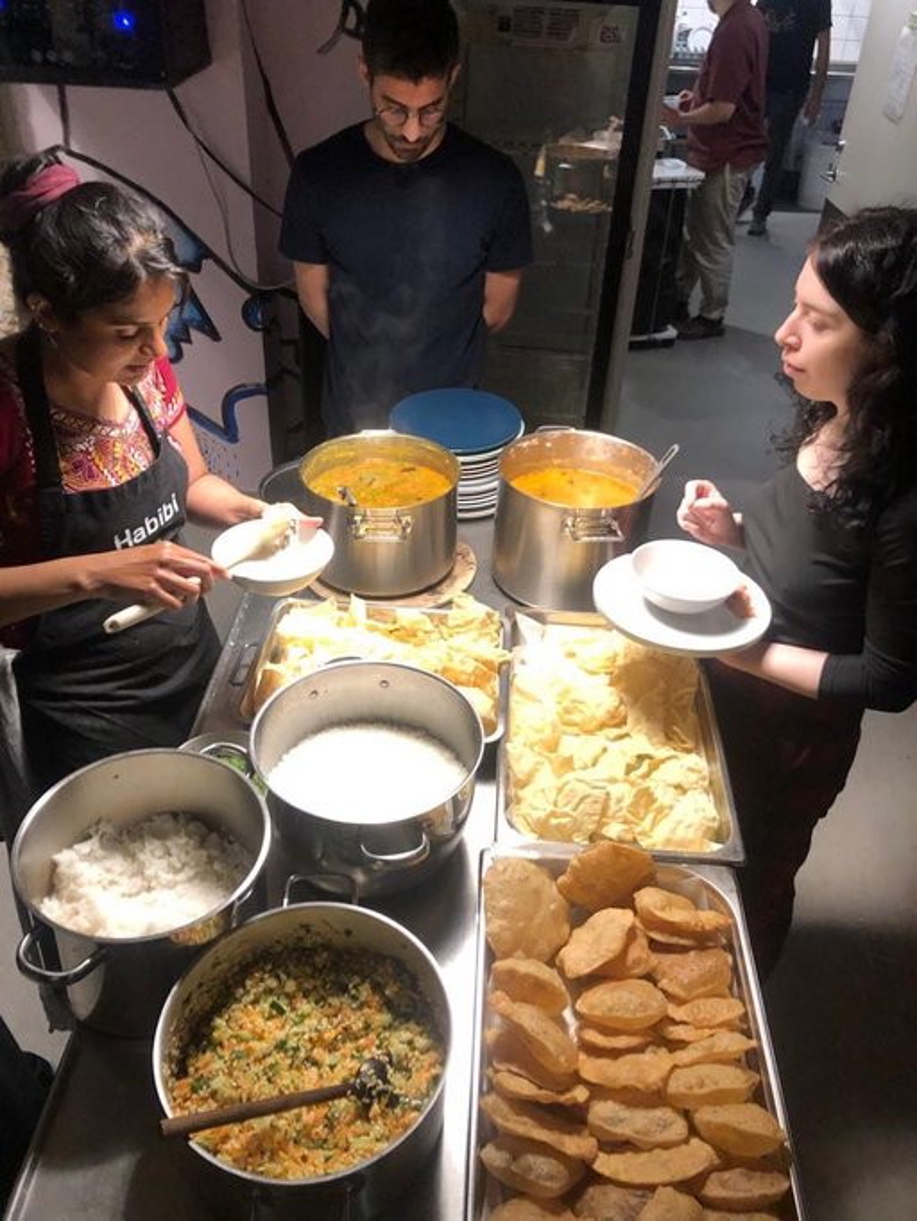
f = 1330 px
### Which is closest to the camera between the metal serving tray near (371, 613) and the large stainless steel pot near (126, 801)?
the large stainless steel pot

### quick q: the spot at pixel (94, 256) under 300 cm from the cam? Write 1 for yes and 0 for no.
1

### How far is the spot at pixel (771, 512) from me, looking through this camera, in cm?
210.3 cm

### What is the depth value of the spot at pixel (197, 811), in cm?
174.2 cm

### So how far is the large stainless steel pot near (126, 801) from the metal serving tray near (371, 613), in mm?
595 mm

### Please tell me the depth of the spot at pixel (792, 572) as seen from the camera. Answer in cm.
204.5 cm

